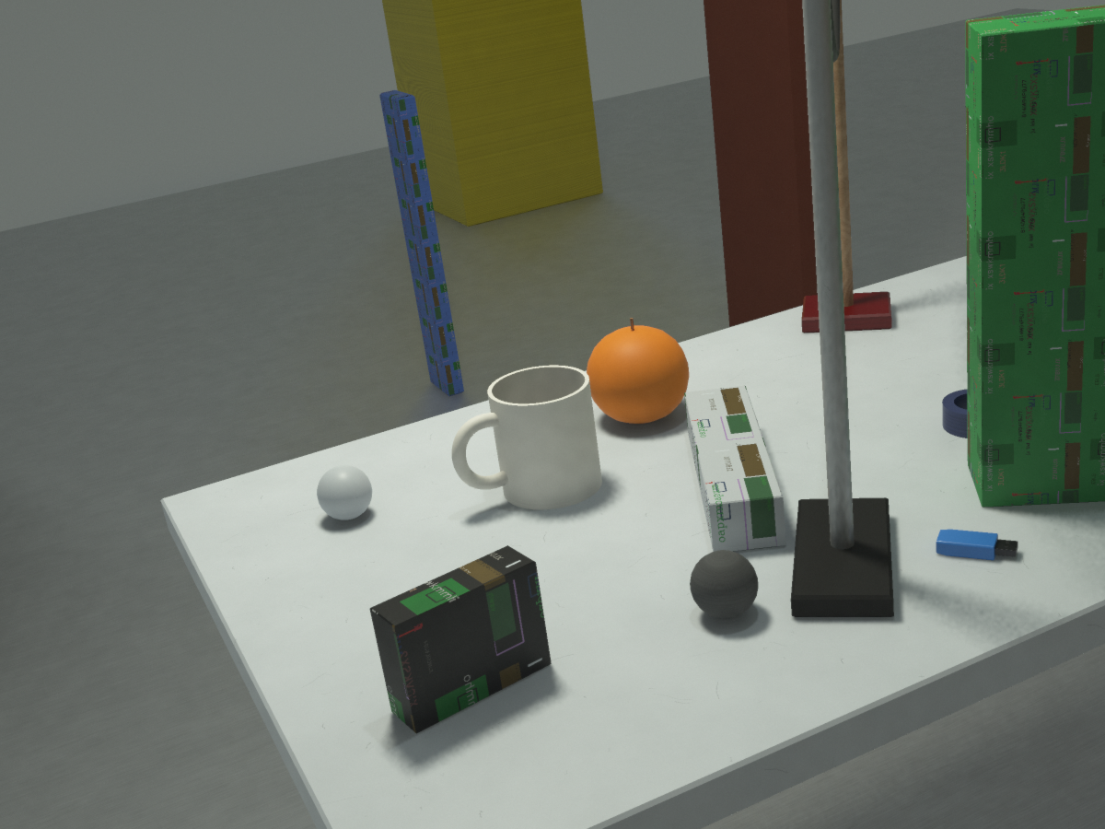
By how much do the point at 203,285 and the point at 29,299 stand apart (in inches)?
21.72

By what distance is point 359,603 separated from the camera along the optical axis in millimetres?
847

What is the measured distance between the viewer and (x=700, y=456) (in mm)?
898

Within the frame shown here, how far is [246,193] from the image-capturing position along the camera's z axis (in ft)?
16.13

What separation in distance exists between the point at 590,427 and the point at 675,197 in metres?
3.22

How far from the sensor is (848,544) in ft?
2.63

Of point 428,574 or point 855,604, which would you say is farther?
point 428,574

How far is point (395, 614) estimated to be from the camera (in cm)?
69.6

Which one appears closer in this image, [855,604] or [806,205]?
[855,604]

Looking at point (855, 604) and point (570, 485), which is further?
point (570, 485)

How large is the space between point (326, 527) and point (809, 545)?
1.154 ft

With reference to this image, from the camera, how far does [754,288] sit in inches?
96.82

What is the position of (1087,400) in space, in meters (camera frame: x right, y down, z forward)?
(0.332, -0.009, 0.818)

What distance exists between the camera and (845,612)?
2.488ft

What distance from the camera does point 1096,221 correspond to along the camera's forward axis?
77.3 centimetres

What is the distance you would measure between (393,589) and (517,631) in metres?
0.15

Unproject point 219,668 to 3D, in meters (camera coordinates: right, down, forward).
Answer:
(-0.486, 0.370, 1.924)
